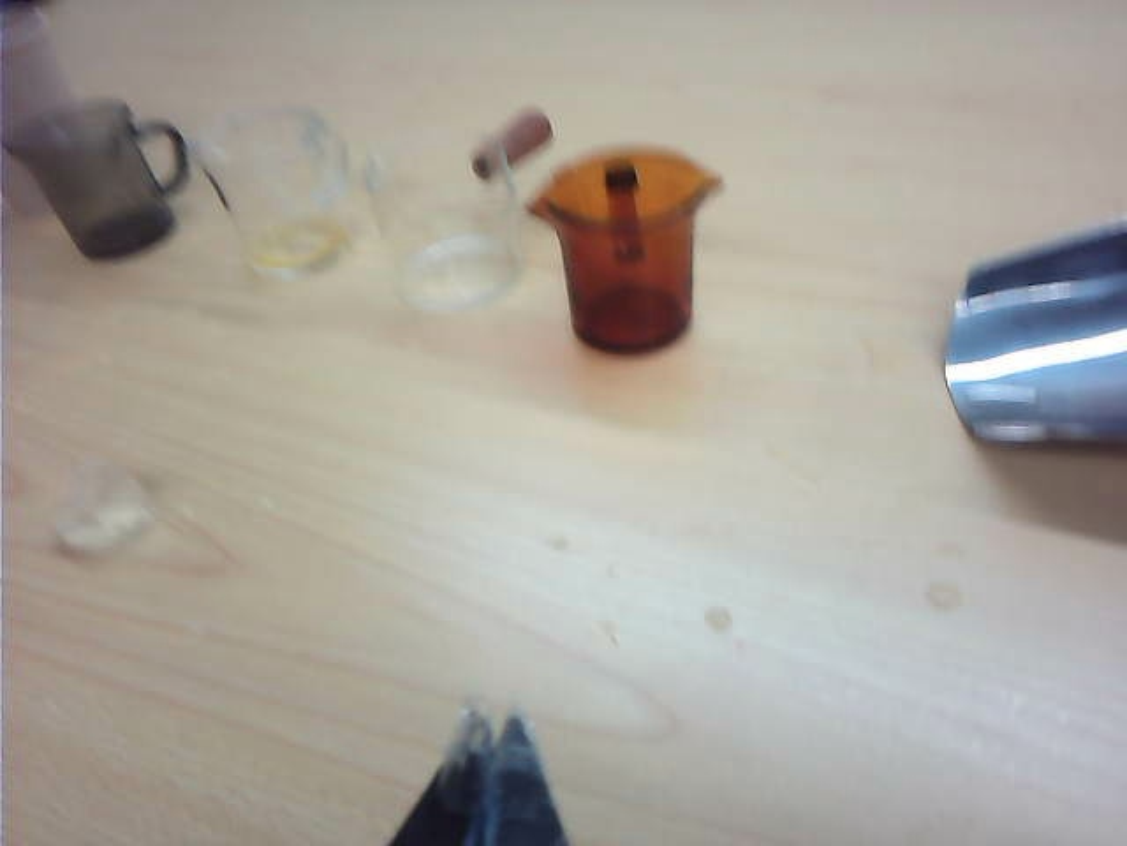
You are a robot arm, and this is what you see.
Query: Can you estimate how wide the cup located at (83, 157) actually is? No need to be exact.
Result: roughly 7 centimeters
